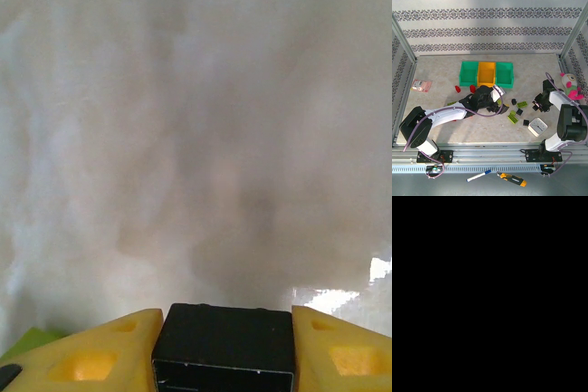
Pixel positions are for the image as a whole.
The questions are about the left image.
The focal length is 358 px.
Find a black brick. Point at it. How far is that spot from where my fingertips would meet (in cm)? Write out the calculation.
Where the fingertips would meet: pixel (221, 326), depth ≈ 9.3 cm
Black brick: pixel (224, 356), depth ≈ 7.3 cm
Ahead = object depth − fingertip depth = 7.3 − 9.3 = -2.0 cm
Right of the fingertips ≈ 0.0 cm
Down from the fingertips ≈ -0.2 cm
Straight-line distance = √(ahead² + right² + down²) = √((-2.0)² + 0.0² + (-0.2)²) = 2.0 cm
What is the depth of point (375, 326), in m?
0.102
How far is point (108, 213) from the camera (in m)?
0.110
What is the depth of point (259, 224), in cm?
9.9
